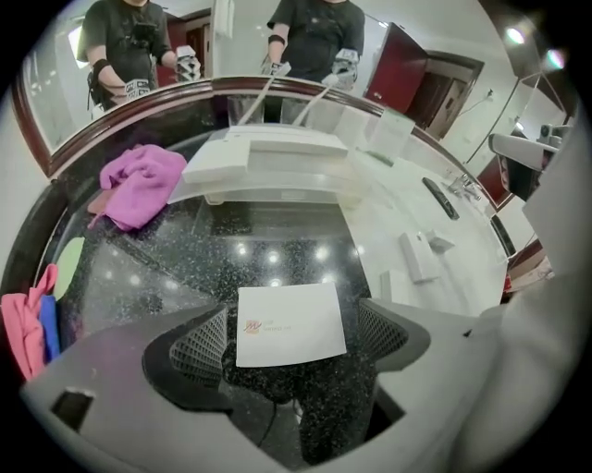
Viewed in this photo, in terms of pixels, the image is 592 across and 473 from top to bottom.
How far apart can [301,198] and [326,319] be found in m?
0.134

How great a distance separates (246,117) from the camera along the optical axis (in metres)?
0.233

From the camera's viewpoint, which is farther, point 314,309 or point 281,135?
point 281,135

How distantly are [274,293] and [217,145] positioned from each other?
0.577 feet

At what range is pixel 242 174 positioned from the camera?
12.1 centimetres

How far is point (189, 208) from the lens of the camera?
15.2cm

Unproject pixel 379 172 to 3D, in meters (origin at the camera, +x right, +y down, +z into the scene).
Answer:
(0.217, -0.152, 0.295)

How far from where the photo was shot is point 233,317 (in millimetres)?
102

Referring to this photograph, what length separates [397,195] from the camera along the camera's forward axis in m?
0.253

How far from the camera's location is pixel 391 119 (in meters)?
0.262

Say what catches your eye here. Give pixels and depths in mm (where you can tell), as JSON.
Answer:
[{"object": "white rectangular tray", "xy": [269, 152], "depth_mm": 169}, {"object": "wood-framed wall mirror", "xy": [65, 75]}]

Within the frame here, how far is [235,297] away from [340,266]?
10.9 cm

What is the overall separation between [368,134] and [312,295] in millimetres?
438

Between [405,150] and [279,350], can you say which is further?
[405,150]

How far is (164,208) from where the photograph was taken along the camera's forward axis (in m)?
0.146

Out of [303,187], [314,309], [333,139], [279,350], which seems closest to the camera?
[279,350]

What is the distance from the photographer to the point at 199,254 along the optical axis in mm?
125

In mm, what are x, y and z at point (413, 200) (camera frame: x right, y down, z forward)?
(287, -80, 262)
